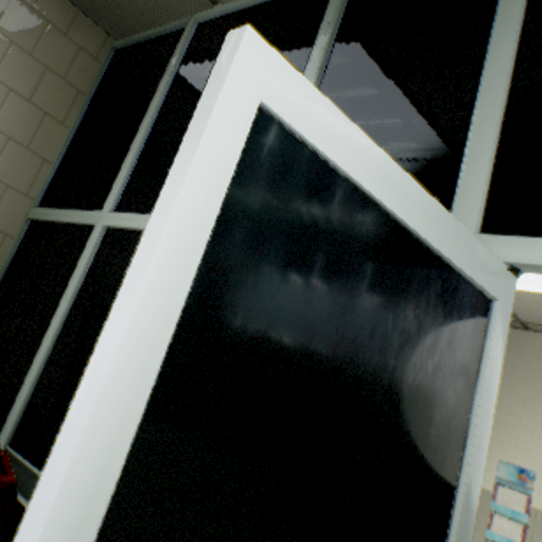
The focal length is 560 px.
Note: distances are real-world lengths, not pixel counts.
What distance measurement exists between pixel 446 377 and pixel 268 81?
0.79 metres

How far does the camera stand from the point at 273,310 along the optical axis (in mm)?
942

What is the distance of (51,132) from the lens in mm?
3197

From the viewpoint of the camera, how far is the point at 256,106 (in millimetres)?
857

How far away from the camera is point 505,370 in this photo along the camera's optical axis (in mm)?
6764

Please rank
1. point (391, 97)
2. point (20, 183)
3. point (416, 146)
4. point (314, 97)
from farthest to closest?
point (20, 183)
point (391, 97)
point (416, 146)
point (314, 97)

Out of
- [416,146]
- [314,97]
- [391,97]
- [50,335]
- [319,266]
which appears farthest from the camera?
[50,335]

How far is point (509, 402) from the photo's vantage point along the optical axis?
6640mm

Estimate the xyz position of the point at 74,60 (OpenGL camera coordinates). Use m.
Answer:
(-1.23, 1.32, -3.24)

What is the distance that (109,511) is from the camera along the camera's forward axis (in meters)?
0.76

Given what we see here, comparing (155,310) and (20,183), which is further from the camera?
(20,183)

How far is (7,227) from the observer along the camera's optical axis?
10.1 ft

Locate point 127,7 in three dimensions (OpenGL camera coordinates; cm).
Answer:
(-84, 155, -303)

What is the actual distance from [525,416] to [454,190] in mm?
5523

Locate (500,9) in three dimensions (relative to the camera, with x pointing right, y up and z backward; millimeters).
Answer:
(710, 823, -1747)

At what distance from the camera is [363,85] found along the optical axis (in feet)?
6.58

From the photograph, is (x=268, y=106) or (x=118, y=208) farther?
(x=118, y=208)

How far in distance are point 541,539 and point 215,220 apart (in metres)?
6.34

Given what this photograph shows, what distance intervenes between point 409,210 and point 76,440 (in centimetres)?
77

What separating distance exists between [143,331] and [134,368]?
1.9 inches

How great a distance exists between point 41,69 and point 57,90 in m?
0.16

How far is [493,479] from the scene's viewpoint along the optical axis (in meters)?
6.48
